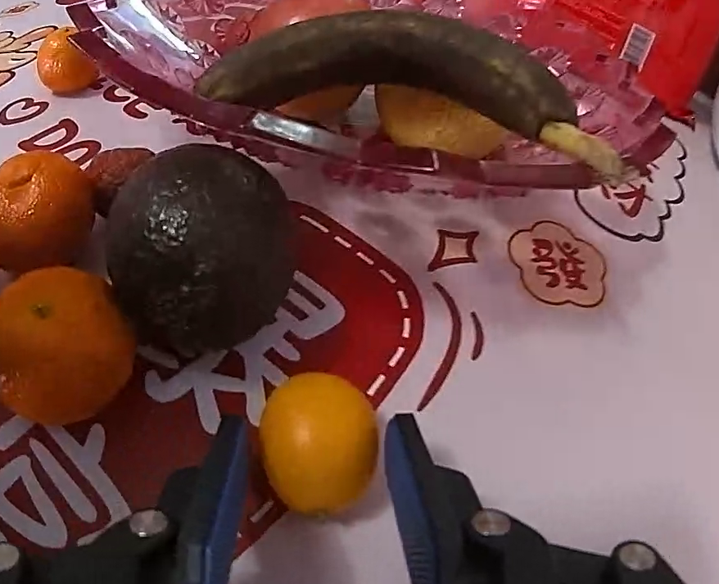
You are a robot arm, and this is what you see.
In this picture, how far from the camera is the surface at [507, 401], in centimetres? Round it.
That's 16 centimetres.

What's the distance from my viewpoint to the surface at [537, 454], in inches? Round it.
Estimated at 6 inches.

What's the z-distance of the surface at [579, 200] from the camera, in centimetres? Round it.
The depth is 25 centimetres.

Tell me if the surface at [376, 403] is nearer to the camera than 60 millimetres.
No.

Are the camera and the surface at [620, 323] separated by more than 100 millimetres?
Yes.

